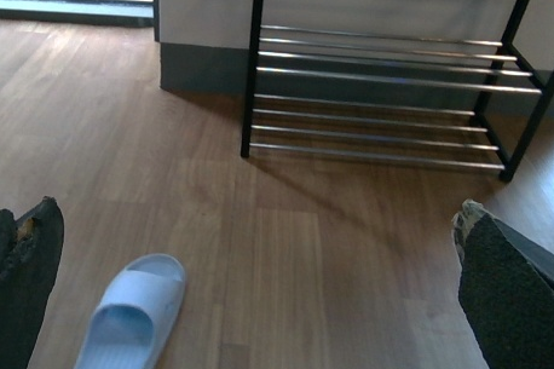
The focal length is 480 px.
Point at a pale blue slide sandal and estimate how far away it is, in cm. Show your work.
Pixel: (132, 321)
Opposite edges: (93, 315), (163, 345)
Size in pixels = sqrt((163 - 93)**2 + (345 - 315)**2) = 76 px
True size ~ 9.4 cm
Distance from the camera = focal length * true size / size in pixels = 480 * 9.4 / 76 = 59.4 cm
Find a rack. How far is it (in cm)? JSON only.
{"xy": [334, 133], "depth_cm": 92.2}
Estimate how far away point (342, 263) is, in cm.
68.9
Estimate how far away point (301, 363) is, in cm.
57.4
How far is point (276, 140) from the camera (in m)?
0.92
